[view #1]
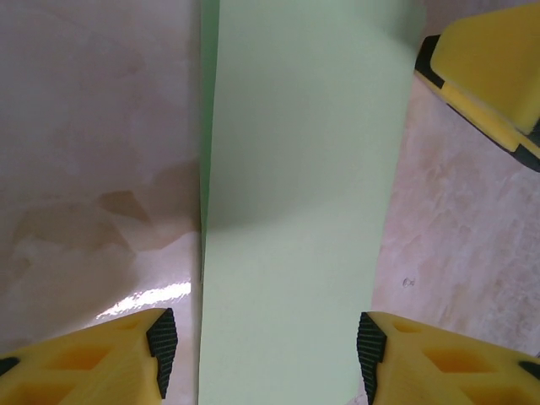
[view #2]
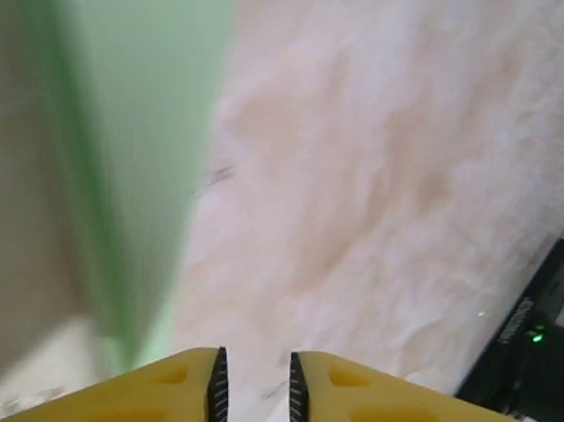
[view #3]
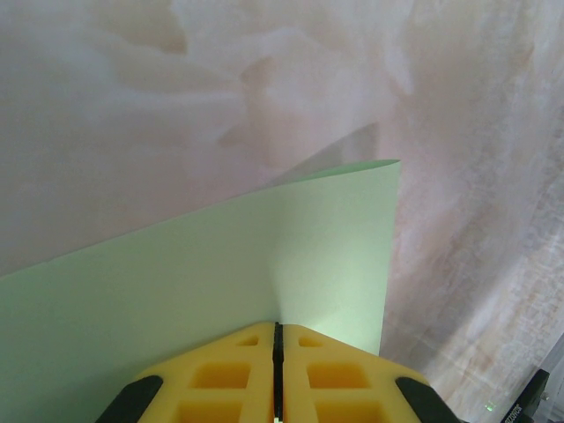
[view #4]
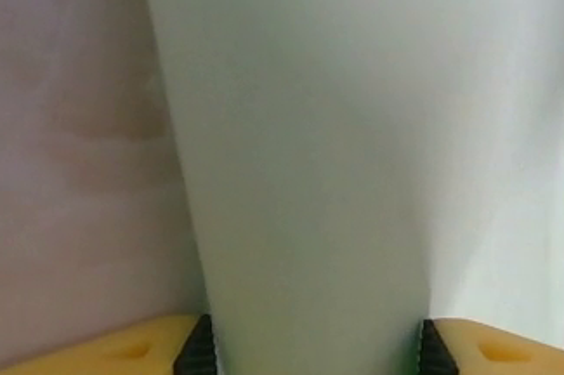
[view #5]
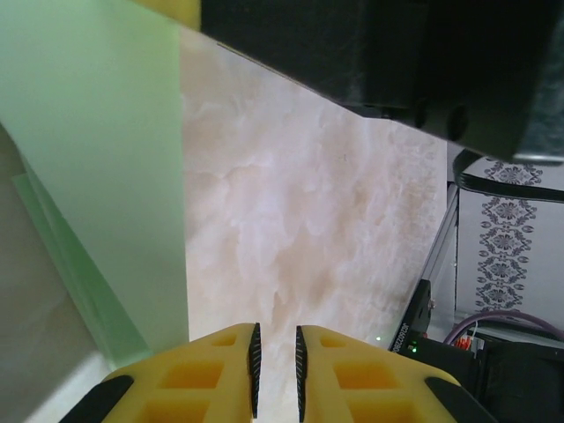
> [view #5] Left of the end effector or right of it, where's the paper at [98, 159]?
Left.
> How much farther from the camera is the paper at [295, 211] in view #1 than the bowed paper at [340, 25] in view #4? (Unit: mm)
41 millimetres.
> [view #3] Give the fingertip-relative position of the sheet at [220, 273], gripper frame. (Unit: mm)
Left by 13 millimetres; up by 27 millimetres; back by 6 millimetres.
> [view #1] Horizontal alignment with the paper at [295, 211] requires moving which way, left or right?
Right.
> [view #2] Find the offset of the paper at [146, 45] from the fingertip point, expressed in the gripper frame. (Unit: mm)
Left by 20 millimetres; up by 50 millimetres; forward by 28 millimetres.
